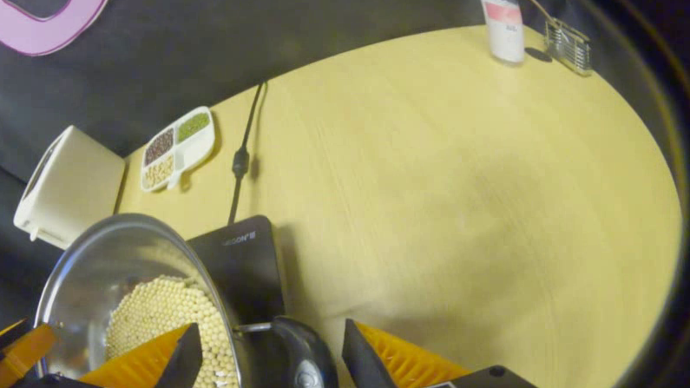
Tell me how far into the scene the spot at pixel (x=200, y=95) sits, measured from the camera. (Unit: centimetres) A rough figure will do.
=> 41 centimetres
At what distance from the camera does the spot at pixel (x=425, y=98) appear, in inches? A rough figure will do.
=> 12 inches
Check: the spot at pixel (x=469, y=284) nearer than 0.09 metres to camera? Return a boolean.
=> false
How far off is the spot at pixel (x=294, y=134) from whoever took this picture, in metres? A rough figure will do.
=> 0.31 metres
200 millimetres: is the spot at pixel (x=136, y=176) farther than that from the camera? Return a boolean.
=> true
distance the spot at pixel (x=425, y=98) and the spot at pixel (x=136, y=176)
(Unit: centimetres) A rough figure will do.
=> 45 centimetres
